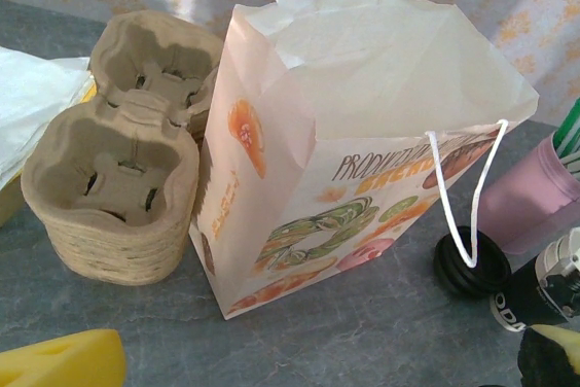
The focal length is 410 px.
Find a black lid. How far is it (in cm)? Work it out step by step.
Location: (481, 280)
Edge pixels: (434, 267), (508, 262)
Size in the image = √((508 − 434)² + (267 − 262)²) = 74 px
True size ≈ 9.6 cm
Depth = focal length × true size ÷ size in the image = 410 × 9.6 ÷ 74 = 53.2 cm
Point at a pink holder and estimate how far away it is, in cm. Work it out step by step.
Location: (537, 198)
Edge pixels: (509, 171), (558, 228)
Size in the image = √((558 − 509)² + (228 − 171)²) = 75 px
True size ≈ 9.6 cm
Depth = focal length × true size ÷ size in the image = 410 × 9.6 ÷ 75 = 52.5 cm
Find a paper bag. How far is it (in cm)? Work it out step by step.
Location: (335, 83)
Edge pixels: (192, 238), (443, 5)
Size in the image = √((443 − 192)² + (238 − 5)²) = 342 px
True size ≈ 31.7 cm
Depth = focal length × true size ÷ size in the image = 410 × 31.7 ÷ 342 = 38.0 cm
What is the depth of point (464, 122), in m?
0.358
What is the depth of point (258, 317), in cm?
41.5
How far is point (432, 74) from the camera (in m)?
0.377
